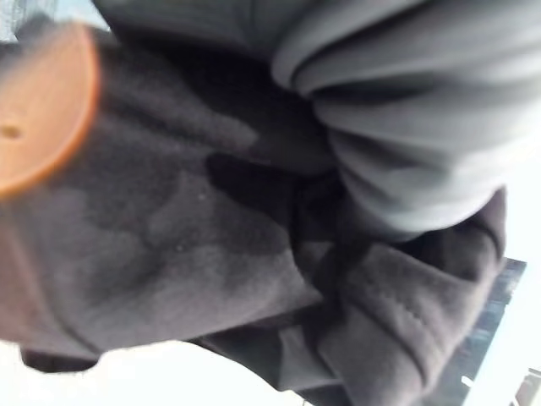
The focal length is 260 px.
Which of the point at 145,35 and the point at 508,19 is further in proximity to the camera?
the point at 145,35

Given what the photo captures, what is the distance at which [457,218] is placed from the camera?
0.216 ft

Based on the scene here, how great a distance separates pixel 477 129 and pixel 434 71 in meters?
0.013

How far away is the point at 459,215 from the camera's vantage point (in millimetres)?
65

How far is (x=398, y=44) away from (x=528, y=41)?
17mm

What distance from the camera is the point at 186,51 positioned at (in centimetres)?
8.3

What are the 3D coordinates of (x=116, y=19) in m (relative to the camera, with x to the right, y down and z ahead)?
(-0.049, -0.061, 0.082)

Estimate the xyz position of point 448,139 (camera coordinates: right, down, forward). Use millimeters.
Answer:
(31, -14, 48)

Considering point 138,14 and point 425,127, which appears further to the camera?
point 138,14

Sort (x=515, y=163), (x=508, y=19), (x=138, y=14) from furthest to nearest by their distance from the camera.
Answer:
1. (x=138, y=14)
2. (x=515, y=163)
3. (x=508, y=19)

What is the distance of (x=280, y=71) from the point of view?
5.5 cm

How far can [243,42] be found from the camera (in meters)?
0.065

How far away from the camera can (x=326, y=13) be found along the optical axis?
41 mm

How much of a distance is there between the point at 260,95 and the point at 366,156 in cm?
3.8

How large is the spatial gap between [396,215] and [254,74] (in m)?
0.057

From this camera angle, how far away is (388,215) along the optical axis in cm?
7.0

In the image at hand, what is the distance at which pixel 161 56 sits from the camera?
86 millimetres
